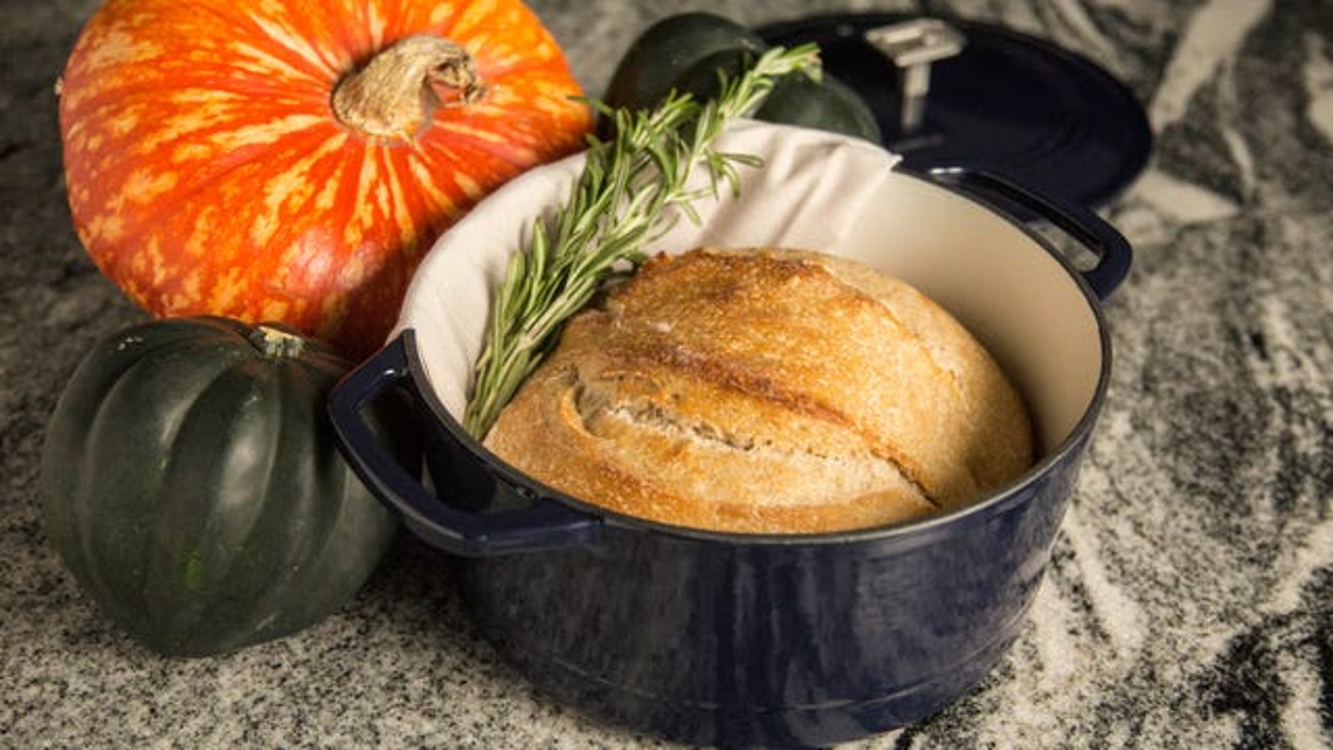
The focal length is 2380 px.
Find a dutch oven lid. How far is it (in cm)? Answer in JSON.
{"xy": [986, 101], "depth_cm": 118.4}
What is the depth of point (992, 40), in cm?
123.9
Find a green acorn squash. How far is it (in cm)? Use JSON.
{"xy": [209, 484], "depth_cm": 83.4}
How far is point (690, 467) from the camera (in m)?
0.829
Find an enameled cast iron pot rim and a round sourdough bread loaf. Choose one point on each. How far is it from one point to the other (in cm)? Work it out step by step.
Enameled cast iron pot rim: pixel (592, 519), depth ~ 76.7 cm
Round sourdough bread loaf: pixel (765, 401), depth ~ 84.0 cm
Gap across the image ~ 7.0 cm
Depth gap = 84.0 - 76.7 = 7.3 cm
Straight-line distance = sqrt(gap across the image**2 + depth gap**2) = sqrt(7.0**2 + 7.3**2) = 10.1 cm
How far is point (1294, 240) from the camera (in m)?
1.158
